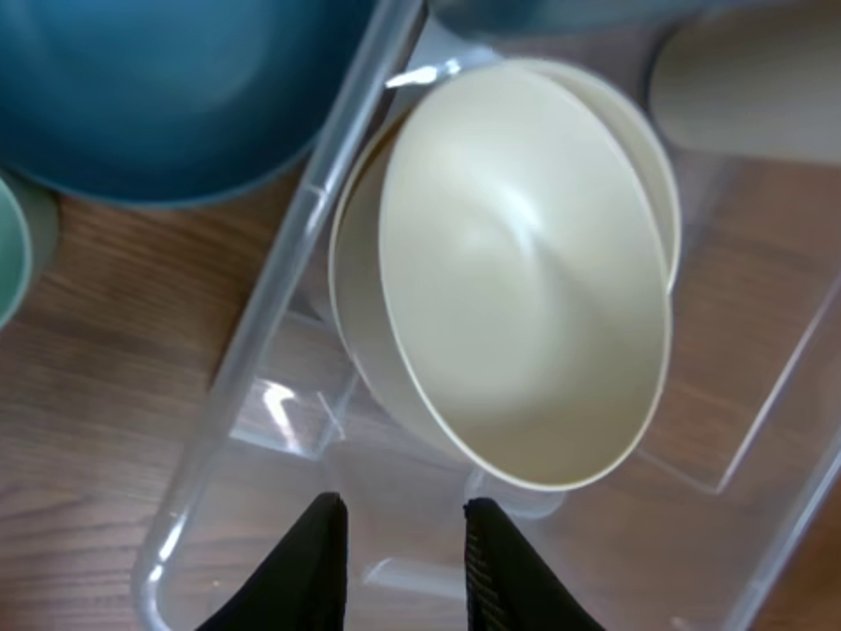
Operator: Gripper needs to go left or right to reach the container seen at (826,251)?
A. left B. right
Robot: B
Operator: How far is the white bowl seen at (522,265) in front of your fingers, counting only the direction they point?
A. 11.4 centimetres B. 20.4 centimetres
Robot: B
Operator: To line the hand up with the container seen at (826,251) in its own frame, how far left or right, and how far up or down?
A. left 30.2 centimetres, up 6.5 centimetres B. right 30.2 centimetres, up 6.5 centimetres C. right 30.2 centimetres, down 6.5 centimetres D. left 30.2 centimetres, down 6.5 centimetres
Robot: C
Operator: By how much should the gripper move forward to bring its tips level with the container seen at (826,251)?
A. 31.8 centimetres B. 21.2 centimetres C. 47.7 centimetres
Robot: A
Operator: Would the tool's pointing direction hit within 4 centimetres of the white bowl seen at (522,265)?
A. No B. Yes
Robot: A
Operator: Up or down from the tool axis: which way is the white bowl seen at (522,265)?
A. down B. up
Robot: A
